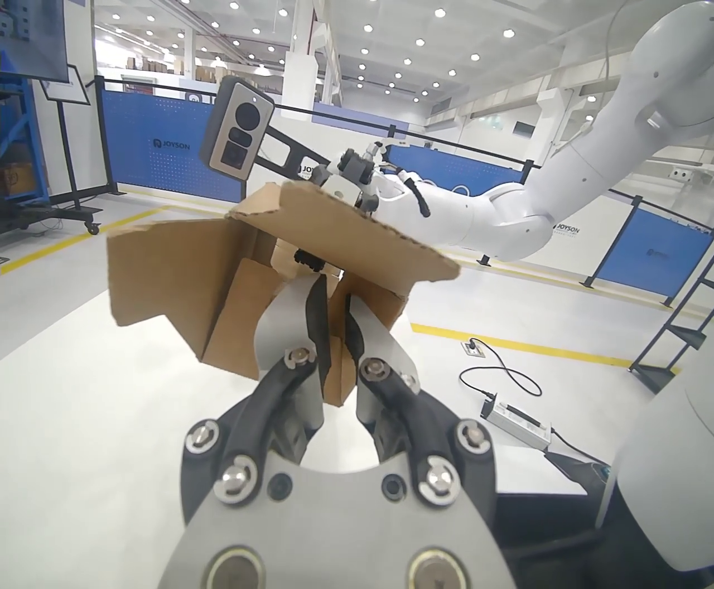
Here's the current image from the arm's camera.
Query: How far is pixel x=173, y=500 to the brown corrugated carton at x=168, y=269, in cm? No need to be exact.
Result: Looks like 26 cm.
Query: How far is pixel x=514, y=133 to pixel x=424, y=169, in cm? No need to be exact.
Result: Looks like 372 cm.
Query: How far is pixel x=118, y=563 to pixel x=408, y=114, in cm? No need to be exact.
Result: Looks like 751 cm.
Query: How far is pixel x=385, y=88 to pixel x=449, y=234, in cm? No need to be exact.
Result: Looks like 711 cm.
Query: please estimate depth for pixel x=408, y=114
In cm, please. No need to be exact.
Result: It's about 598 cm away.
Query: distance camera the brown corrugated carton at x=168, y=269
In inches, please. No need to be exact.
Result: I'd say 4 in.
